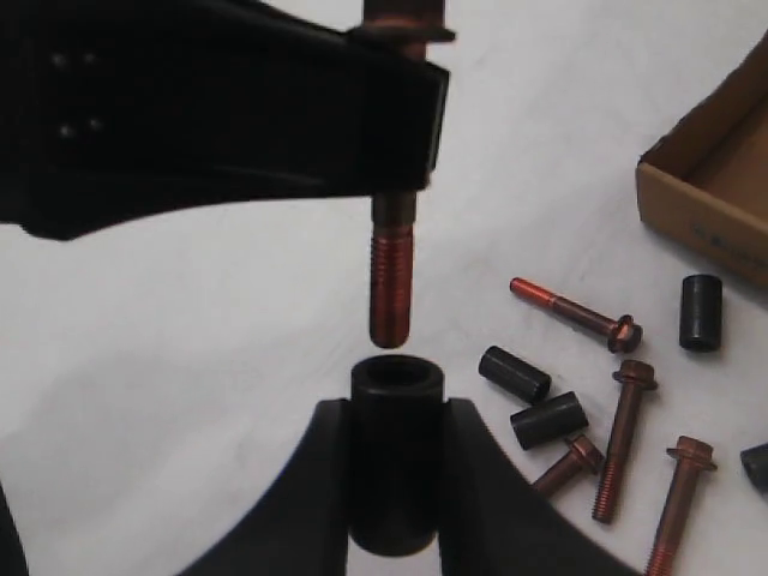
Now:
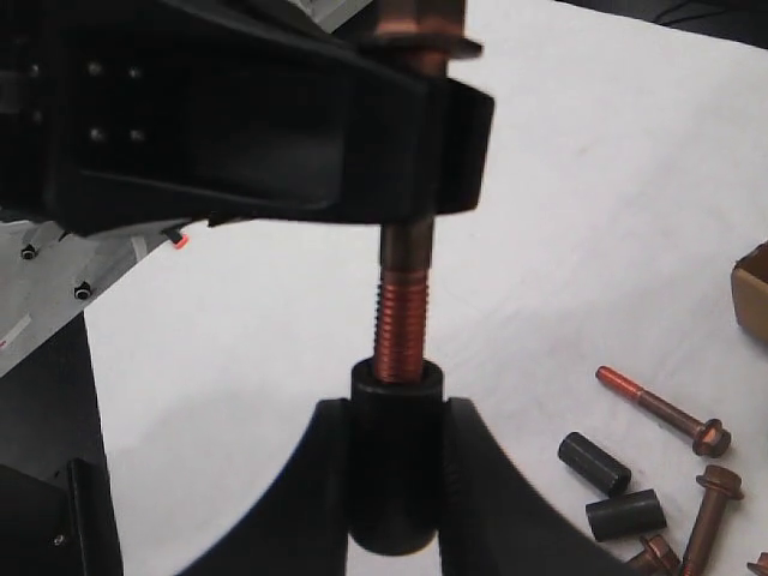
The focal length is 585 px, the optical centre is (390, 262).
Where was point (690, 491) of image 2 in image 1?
[608, 388]
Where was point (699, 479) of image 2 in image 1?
[615, 375]
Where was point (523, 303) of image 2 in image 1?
[432, 224]
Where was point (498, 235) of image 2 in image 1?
hidden
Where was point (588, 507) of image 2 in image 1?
[512, 417]
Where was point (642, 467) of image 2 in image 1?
[560, 371]
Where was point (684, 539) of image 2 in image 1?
[606, 435]
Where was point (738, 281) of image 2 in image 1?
[642, 175]
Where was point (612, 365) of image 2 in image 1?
[524, 275]
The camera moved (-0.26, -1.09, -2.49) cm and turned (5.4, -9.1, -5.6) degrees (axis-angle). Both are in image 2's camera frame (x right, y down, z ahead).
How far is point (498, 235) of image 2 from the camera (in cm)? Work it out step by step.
Match in image 1: hidden, so can't triangulate
Depth by eye ≈ 44.2 cm
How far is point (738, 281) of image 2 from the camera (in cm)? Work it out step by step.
Match in image 1: (642, 175)
Lens distortion: small
Without the rotation = (642, 175) rotated by (-5.4, 9.1, 5.6) degrees = (764, 257)
Shift in x = 764 - 738 = 26 px
Pixels from centre = 764 - 390 = 374 px
Depth = (focal length · move right - pixels from centre · move ahead) / shift = (585 · (-0.26) - 374 · (-2.49)) / 26 = (-152.1 - (-931.26)) / 26 = 779.16 / 26 = 30.0 cm
